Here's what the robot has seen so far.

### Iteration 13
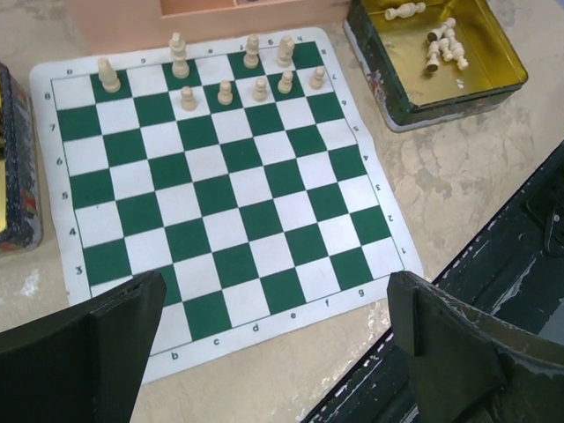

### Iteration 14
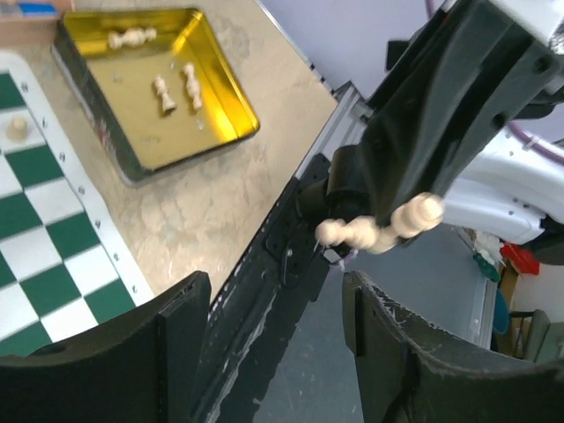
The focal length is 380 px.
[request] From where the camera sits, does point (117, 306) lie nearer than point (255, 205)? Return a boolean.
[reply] true
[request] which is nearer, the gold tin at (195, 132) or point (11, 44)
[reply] point (11, 44)
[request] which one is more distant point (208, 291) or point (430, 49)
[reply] point (430, 49)
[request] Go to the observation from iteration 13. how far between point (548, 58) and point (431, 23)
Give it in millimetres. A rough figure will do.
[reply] 184 millimetres
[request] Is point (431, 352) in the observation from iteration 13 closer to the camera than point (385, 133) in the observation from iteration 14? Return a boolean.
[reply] true
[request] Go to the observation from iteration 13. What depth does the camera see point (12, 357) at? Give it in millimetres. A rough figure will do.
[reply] 71 millimetres
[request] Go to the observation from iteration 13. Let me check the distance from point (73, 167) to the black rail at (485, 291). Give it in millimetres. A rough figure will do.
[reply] 437 millimetres
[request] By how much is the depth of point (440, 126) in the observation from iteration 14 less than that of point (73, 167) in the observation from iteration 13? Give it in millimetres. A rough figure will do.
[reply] 189 millimetres
